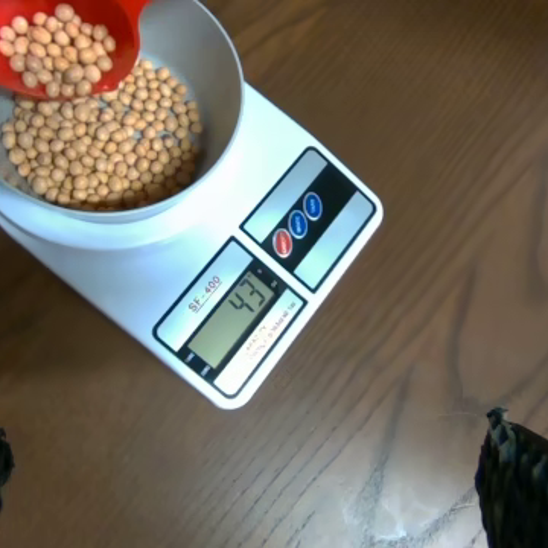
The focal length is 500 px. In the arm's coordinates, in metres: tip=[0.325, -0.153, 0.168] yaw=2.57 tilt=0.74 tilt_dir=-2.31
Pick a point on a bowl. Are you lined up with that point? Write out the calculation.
Bowl: at (216, 82)
Where the gripper would land if it went straight down: (194, 425)
Offset right in the image ≈ 0.002 m
Offset up in the image ≈ 0.160 m
Image right, in the arm's axes = (cos(yaw), sin(yaw)) = (cos(2.57), sin(2.57)) = (-0.841, 0.541)
Image up, in the arm's axes = (-sin(yaw), cos(yaw)) = (-0.541, -0.841)
Move = offset right · image right + offset up · image up = 0.002 · (-0.841, 0.541) + 0.160 · (-0.541, -0.841) = (-0.088, -0.133) m
Goal = tip + move = (0.325, -0.153) + (-0.088, -0.133) = (0.237, -0.286) m
Length of the move = √((-0.088)² + (-0.133)²) = 0.159 m
Lined up (within 0.02 m)? 0.159 ≥ 0.02, so no
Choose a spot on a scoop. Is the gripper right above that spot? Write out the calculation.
Scoop: at (47, 38)
Where the gripper would land if it went straight down: (194, 425)
Offset right in the image ≈ -0.070 m
Offset up in the image ≈ 0.151 m
Image right, in the arm's axes = (cos(yaw), sin(yaw)) = (cos(2.57), sin(2.57)) = (-0.841, 0.541)
Image up, in the arm's axes = (-sin(yaw), cos(yaw)) = (-0.541, -0.841)
Move = offset right · image right + offset up · image up = -0.070 · (-0.841, 0.541) + 0.151 · (-0.541, -0.841) = (-0.023, -0.165) m
Goal = tip + move = (0.325, -0.153) + (-0.023, -0.165) = (0.302, -0.318) m
Length of the move = √((-0.023)² + (-0.165)²) = 0.167 m
Lined up (within 0.02 m)? 0.167 ≥ 0.02, so no
